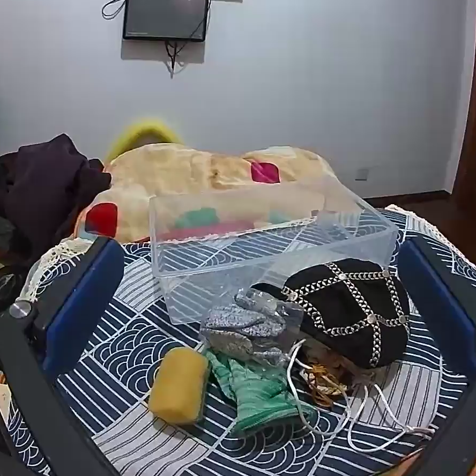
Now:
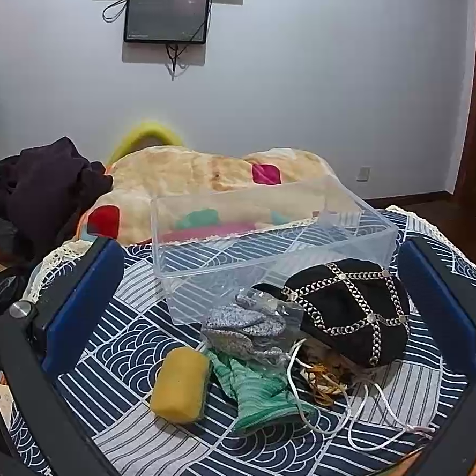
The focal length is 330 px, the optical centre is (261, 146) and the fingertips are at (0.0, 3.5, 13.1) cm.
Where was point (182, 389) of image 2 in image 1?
[181, 389]
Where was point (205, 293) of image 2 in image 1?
[203, 293]
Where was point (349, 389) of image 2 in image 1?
[349, 390]
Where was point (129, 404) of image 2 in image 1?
[128, 404]
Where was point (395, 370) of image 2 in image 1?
[395, 371]
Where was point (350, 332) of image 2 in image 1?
[350, 333]
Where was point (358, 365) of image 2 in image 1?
[358, 366]
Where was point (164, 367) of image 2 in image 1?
[162, 367]
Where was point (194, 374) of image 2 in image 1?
[193, 375]
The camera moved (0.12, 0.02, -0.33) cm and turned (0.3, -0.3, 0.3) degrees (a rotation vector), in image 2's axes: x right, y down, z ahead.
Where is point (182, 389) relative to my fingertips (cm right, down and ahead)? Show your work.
In image 1: (181, 389)
Lens distortion: too large to triangulate
Depth: about 18.5 cm
Right of the camera: about -5.7 cm
Down from the camera: about 17.5 cm
From the fingertips = (right, down, depth) - fingertips = (-5.7, 17.5, 18.5) - (0.0, 3.5, 13.1) = (-5.7, 14.0, 5.4) cm
Is that point where the fingertips would close? no
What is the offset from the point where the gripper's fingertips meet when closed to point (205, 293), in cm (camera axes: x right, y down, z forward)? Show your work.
In image 1: (203, 293)
Lens distortion: too large to triangulate
Depth: about 28.2 cm
Right of the camera: about -5.3 cm
Down from the camera: about 13.7 cm
From the fingertips = (right, down, depth) - fingertips = (-5.3, 13.7, 28.2) - (0.0, 3.5, 13.1) = (-5.3, 10.2, 15.1) cm
Is that point where the fingertips would close? no
